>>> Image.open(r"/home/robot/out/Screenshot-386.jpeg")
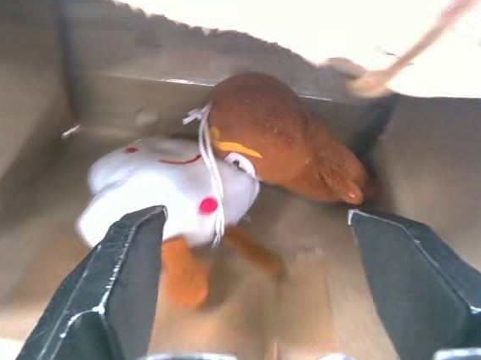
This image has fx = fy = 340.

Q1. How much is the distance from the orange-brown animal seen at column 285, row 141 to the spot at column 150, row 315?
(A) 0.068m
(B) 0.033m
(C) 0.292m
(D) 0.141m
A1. (D) 0.141m

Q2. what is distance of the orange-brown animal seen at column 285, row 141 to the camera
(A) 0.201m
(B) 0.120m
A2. (A) 0.201m

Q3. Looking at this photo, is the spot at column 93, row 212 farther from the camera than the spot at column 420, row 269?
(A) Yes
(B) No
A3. (A) Yes

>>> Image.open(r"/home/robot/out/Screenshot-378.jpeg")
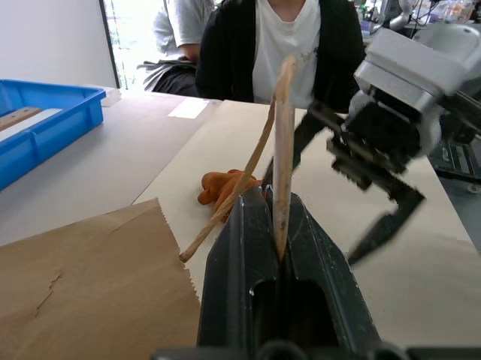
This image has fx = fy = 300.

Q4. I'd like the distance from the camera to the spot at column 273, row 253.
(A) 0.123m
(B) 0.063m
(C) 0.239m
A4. (B) 0.063m

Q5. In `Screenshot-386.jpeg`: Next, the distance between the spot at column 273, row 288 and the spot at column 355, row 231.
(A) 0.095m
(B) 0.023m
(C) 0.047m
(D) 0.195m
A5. (A) 0.095m

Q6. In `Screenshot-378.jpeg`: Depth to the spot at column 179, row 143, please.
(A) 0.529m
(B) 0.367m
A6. (A) 0.529m

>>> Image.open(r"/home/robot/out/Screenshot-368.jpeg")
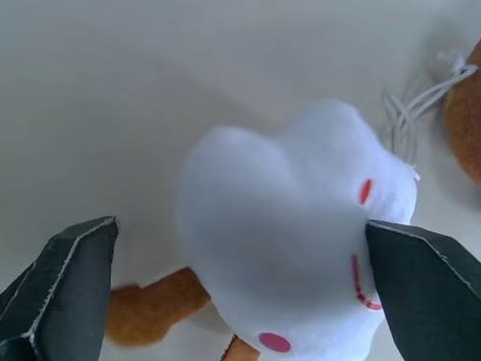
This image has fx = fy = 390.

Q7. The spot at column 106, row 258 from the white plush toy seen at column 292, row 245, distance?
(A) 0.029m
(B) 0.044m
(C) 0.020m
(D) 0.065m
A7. (B) 0.044m

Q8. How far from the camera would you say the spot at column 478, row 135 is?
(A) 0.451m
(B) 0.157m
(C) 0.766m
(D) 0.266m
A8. (B) 0.157m

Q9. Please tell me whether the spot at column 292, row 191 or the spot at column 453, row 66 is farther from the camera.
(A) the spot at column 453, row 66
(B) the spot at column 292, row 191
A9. (A) the spot at column 453, row 66

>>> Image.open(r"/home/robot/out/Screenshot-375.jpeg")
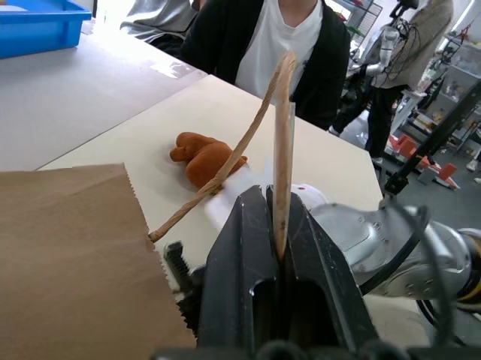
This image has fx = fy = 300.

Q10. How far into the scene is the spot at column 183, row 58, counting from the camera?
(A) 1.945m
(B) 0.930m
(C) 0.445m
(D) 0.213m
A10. (B) 0.930m

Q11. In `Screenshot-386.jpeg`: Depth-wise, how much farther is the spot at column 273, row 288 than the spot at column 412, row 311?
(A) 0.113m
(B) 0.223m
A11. (A) 0.113m

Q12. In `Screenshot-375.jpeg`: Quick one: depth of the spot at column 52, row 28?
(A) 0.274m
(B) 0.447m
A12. (B) 0.447m

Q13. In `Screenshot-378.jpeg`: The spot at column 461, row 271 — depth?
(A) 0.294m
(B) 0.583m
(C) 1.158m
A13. (A) 0.294m

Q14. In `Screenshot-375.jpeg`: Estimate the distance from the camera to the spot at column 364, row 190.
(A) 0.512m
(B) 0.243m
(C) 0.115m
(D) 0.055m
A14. (A) 0.512m

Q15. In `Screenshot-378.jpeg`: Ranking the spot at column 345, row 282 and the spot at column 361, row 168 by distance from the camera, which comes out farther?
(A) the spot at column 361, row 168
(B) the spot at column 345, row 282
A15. (A) the spot at column 361, row 168

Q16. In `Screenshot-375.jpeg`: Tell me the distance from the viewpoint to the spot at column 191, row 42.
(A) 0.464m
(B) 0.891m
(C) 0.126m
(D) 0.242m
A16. (B) 0.891m

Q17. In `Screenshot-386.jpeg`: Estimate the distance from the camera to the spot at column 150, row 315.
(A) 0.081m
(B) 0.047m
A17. (A) 0.081m

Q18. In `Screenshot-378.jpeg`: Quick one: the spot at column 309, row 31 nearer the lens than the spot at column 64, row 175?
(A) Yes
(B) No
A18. (B) No

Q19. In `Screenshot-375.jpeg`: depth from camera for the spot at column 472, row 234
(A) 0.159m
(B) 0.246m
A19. (B) 0.246m

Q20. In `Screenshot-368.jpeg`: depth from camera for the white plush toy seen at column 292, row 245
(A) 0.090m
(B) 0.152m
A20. (A) 0.090m

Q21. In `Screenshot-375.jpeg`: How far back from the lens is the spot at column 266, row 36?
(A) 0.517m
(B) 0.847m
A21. (B) 0.847m

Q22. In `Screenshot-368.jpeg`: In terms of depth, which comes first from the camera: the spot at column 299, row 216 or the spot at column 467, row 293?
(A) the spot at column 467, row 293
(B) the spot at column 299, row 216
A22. (A) the spot at column 467, row 293

